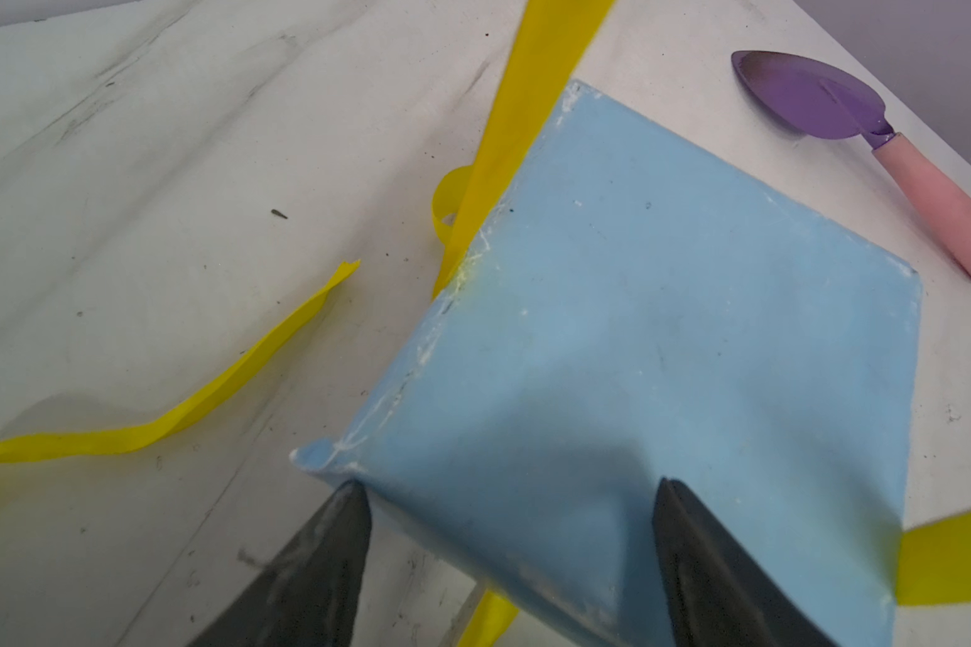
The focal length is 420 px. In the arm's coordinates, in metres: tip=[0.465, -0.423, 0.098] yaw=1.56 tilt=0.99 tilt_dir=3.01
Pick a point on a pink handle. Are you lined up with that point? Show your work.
Pink handle: at (961, 225)
Spot straight below the gripper: (519, 504)
Gap right in the image ≈ 0.282 m
Gap up in the image ≈ 0.142 m
Image right, in the arm's axes = (cos(yaw), sin(yaw)) = (cos(1.56), sin(1.56)) = (0.011, 1.000)
Image up, in the arm's axes = (-sin(yaw), cos(yaw)) = (-1.000, 0.011)
Move = gap right × image right + gap up × image up = 0.282 × (0.011, 1.000) + 0.142 × (-1.000, 0.011) = (-0.139, 0.284) m
Target = tip + move = (0.465, -0.423) + (-0.139, 0.284) = (0.326, -0.139) m
Distance to move = √((-0.139)² + 0.284²) = 0.316 m
Lined up (within 0.02 m)? 0.316 ≥ 0.02, so no
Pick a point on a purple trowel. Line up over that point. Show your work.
Purple trowel: at (814, 96)
Spot straight below the gripper: (519, 504)
Gap right in the image ≈ 0.207 m
Gap up in the image ≈ 0.223 m
Image right, in the arm's axes = (cos(yaw), sin(yaw)) = (cos(1.56), sin(1.56)) = (0.011, 1.000)
Image up, in the arm's axes = (-sin(yaw), cos(yaw)) = (-1.000, 0.011)
Move = gap right × image right + gap up × image up = 0.207 × (0.011, 1.000) + 0.223 × (-1.000, 0.011) = (-0.221, 0.209) m
Target = tip + move = (0.465, -0.423) + (-0.221, 0.209) = (0.244, -0.214) m
Distance to move = √((-0.221)² + 0.209²) = 0.304 m
Lined up before the move (within 0.02 m)? 0.304 ≥ 0.02, so no
